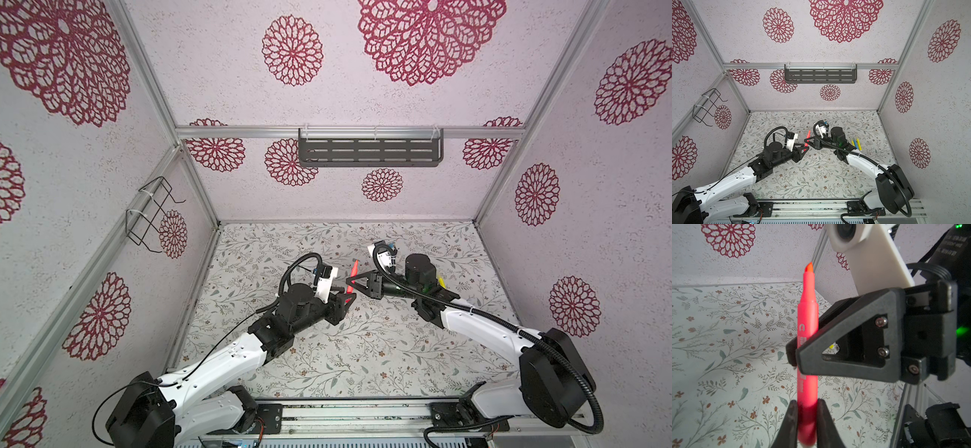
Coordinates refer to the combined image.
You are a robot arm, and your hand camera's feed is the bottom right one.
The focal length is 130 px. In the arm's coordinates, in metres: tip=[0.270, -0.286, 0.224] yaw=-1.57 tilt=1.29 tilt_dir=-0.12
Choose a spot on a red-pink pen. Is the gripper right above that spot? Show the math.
Red-pink pen: at (807, 332)
Spot straight below the gripper: (807, 407)
Error right in the image ≈ -0.016 m
Error up in the image ≈ 0.030 m
Image right, in the arm's axes = (cos(yaw), sin(yaw)) = (cos(-1.57), sin(-1.57)) = (0.001, -1.000)
Image up, in the arm's axes = (-sin(yaw), cos(yaw)) = (1.000, 0.001)
Move = error right × image right + error up × image up = -0.016 × (0.001, -1.000) + 0.030 × (1.000, 0.001) = (0.030, 0.016) m
New position = tip + move = (0.270, -0.286) + (0.030, 0.016) = (0.300, -0.270) m
Length of the move = √(0.030² + 0.016²) = 0.034 m
Lined up (within 0.02 m)? 0.034 ≥ 0.02, so no
